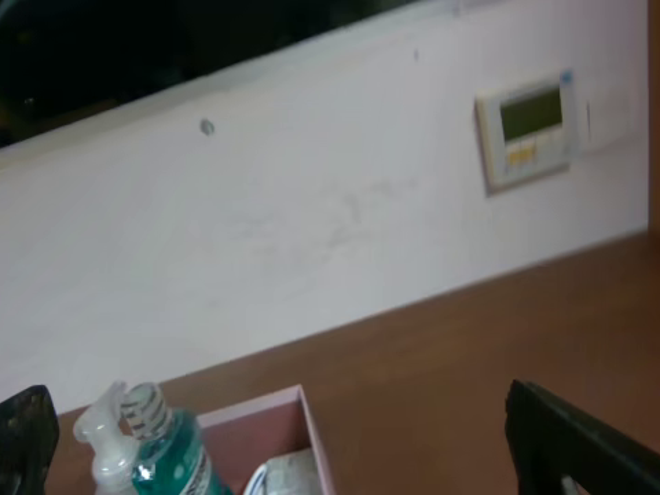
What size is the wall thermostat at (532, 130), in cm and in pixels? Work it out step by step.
Actual size ≈ 12.9 cm
Edges: (482, 145), (576, 118)
Size in the image = √((576 - 482)² + (145 - 118)²) = 98 px
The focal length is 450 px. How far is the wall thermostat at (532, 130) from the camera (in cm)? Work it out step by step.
Distance from the camera = focal length × actual size / size in the image = 450 × 12.9 / 98 = 59.2 cm
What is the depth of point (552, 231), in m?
0.650
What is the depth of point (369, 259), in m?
0.647
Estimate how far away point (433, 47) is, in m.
0.553
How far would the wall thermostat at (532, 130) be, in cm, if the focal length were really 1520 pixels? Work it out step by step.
Distance from the camera = focal length × actual size / size in the image = 1520 × 12.9 / 98 = 200.1 cm
